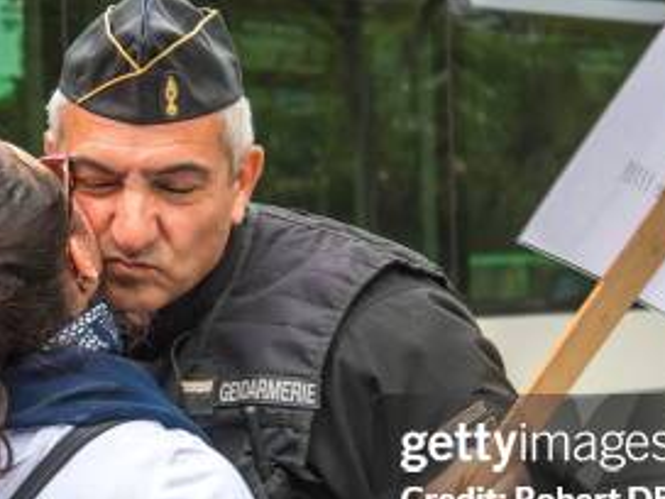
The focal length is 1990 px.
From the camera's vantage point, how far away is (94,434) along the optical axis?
178cm

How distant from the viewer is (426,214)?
625 centimetres

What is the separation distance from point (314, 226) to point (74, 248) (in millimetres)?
441

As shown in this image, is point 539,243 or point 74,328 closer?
point 74,328

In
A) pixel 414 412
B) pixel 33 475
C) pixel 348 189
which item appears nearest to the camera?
pixel 33 475

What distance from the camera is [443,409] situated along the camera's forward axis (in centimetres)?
209

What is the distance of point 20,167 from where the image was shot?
1827 millimetres

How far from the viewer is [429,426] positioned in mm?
2081

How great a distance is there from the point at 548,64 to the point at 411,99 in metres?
0.56

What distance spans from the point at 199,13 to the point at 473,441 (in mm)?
567

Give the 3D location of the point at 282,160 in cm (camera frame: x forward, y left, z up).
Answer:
(583, 15, 26)

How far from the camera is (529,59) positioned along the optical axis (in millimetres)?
6453

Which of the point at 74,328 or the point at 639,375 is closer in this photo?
the point at 74,328

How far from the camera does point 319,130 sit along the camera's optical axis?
594 cm

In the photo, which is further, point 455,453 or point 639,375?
point 639,375

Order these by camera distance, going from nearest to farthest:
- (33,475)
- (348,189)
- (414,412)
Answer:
(33,475) < (414,412) < (348,189)

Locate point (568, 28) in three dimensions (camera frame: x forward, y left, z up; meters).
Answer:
(6.56, -0.77, 0.72)

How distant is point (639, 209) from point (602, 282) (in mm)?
124

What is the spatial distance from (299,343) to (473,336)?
7.6 inches

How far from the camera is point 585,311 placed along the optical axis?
2102mm

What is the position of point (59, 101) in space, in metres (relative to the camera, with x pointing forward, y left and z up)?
(2.17, 0.30, 0.16)

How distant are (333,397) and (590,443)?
1.52ft

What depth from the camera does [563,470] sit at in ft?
6.96
